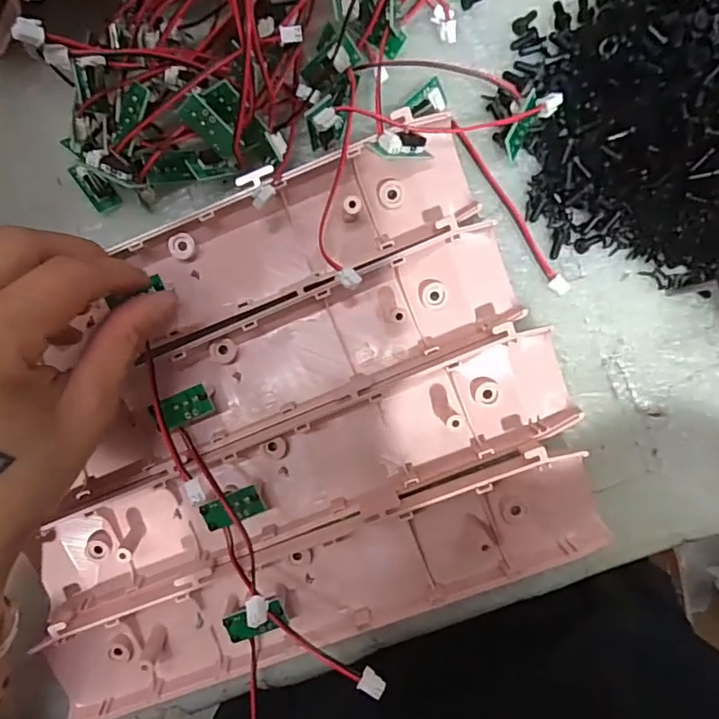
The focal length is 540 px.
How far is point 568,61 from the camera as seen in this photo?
27.1 centimetres

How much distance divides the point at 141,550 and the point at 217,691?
0.267 feet

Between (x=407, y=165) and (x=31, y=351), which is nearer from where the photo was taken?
(x=31, y=351)

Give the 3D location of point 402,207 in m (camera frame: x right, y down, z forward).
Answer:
(0.020, -0.073, 0.270)

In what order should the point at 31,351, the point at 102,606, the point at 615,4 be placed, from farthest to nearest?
1. the point at 615,4
2. the point at 102,606
3. the point at 31,351

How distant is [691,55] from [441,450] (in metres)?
0.200

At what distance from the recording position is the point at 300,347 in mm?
270

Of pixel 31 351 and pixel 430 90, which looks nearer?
pixel 31 351

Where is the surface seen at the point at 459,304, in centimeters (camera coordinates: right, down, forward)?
(4.7, -2.6, 26.8)

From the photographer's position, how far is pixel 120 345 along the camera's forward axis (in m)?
0.191

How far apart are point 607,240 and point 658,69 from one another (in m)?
0.073

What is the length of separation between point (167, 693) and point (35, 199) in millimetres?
265

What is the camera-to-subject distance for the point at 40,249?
6.98 inches

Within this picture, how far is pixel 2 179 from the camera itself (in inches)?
10.97

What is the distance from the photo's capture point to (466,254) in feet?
0.868

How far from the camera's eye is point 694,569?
0.986 metres

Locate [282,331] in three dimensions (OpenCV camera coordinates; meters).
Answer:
(-0.040, -0.013, 0.269)

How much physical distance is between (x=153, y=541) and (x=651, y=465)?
247 millimetres

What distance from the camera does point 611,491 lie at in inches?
10.56

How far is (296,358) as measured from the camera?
0.271 meters

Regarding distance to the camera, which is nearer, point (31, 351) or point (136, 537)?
point (31, 351)

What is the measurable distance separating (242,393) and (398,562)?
0.371 feet

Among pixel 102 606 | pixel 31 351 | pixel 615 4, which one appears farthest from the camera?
pixel 615 4
